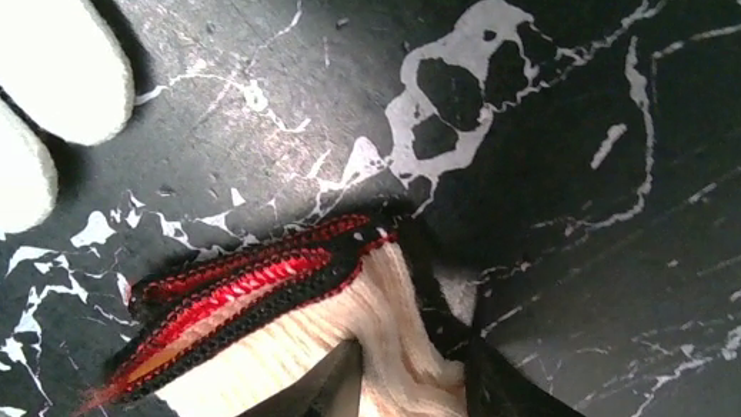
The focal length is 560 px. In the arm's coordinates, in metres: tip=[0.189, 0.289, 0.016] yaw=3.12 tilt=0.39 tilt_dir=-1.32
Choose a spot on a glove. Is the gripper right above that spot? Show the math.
Glove: at (37, 36)
Going straight down, the gripper lands at: (414, 348)
Offset right in the image ≈ -0.078 m
Offset up in the image ≈ 0.076 m
Image right, in the arm's axes = (cos(yaw), sin(yaw)) = (cos(3.12), sin(3.12)) = (-1.000, 0.022)
Image up, in the arm's axes = (-sin(yaw), cos(yaw)) = (-0.022, -1.000)
Move = offset right × image right + offset up × image up = -0.078 × (-1.000, 0.022) + 0.076 × (-0.022, -1.000) = (0.076, -0.078) m
Goal = tip + move = (0.189, 0.289) + (0.076, -0.078) = (0.265, 0.211) m
Distance to move = √(0.076² + (-0.078)²) = 0.109 m
Lined up (within 0.02 m)? 0.109 ≥ 0.02, so no
